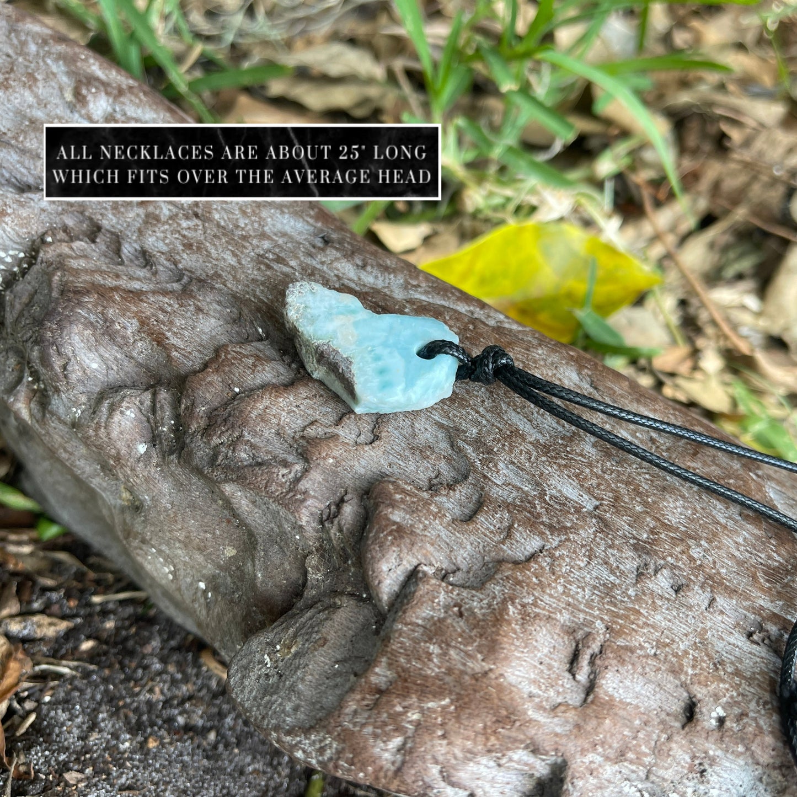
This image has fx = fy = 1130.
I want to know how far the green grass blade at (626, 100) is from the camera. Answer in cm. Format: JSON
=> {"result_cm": 28.7}
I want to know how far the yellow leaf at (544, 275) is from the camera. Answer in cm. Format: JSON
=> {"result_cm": 29.8}
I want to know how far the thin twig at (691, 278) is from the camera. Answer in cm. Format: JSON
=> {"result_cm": 33.0}
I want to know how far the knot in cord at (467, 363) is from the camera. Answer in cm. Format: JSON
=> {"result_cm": 22.8}
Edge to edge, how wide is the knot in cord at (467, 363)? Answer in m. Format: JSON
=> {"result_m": 0.008}
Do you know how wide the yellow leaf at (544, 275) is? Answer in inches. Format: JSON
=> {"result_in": 1.1}
